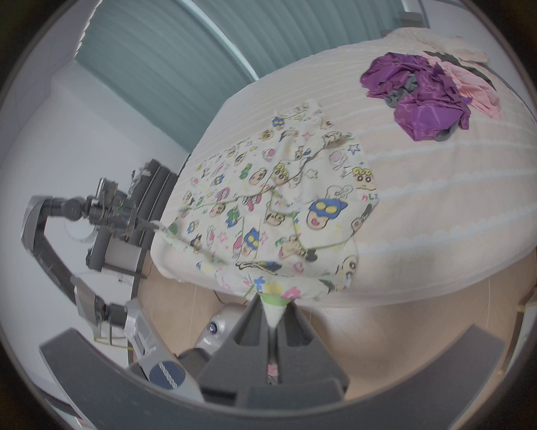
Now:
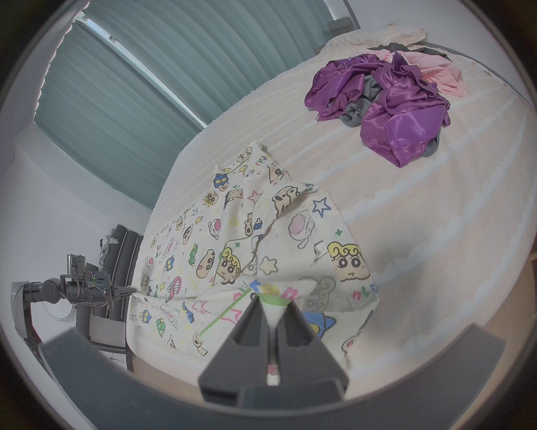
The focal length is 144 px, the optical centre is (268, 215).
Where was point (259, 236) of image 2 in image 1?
[308, 158]
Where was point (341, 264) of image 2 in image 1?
[359, 179]
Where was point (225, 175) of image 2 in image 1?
[282, 120]
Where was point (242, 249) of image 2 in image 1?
[292, 166]
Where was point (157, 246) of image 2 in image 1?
[204, 169]
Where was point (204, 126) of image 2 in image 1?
[256, 78]
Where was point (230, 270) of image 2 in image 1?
[280, 177]
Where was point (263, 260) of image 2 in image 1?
[309, 170]
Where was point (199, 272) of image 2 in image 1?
[252, 181]
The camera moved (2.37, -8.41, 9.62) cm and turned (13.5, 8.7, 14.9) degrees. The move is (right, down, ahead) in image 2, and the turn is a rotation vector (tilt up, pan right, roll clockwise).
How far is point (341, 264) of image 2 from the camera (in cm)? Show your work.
In image 1: (359, 179)
Lens distortion: too large to triangulate
Depth by eye ≈ 12.9 cm
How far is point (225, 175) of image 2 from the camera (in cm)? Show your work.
In image 1: (282, 120)
Lens distortion: too large to triangulate
Depth by eye ≈ 34.1 cm
